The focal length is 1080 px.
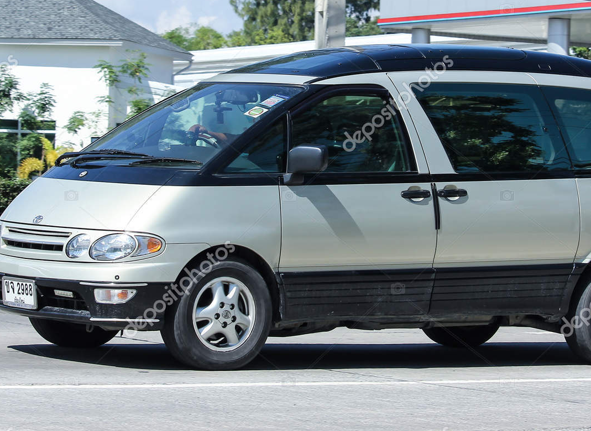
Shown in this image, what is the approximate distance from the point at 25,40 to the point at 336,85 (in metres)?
26.9

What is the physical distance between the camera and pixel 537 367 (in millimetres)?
7889

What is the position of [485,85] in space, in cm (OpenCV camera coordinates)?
(137, -94, 775)

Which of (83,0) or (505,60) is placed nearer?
(505,60)

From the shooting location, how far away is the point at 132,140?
753 centimetres

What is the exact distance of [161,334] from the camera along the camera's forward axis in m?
6.99

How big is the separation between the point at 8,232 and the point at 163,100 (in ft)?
5.38

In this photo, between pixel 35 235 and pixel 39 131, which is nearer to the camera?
pixel 35 235

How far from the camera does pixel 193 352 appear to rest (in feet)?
22.4

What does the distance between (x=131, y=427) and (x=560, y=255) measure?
3.67 meters

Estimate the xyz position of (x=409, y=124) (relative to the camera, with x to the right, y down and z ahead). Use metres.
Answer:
(0.79, -0.63, 7.40)

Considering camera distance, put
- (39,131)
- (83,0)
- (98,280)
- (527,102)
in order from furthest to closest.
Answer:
1. (83,0)
2. (39,131)
3. (527,102)
4. (98,280)

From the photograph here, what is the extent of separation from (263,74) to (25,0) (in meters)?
29.6

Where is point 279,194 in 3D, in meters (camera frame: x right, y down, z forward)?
(-0.10, -0.14, 6.99)

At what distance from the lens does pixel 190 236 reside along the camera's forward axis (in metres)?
6.71

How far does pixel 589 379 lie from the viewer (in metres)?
7.34

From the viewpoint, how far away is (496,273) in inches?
297

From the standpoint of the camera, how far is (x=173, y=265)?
667 cm

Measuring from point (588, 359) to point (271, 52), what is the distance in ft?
124

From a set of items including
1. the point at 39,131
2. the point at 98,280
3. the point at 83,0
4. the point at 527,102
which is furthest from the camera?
the point at 83,0

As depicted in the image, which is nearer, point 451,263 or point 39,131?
point 451,263

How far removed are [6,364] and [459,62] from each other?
12.3 feet

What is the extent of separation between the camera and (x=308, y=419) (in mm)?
5689
